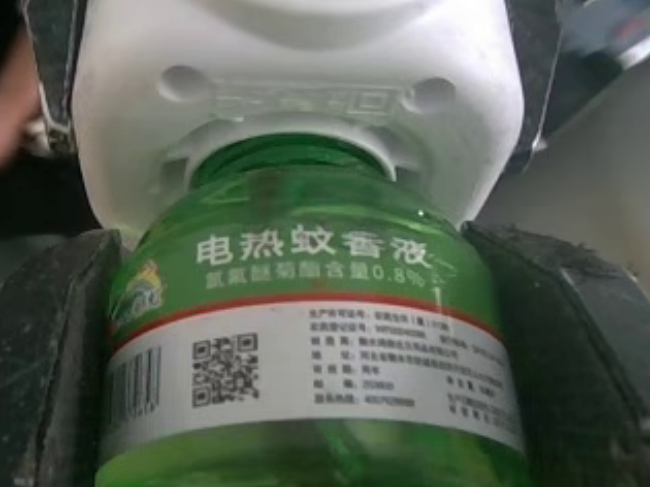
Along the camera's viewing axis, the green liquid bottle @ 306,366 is 67 mm out.
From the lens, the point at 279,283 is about 75 mm away.
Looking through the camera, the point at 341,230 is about 78 mm away.
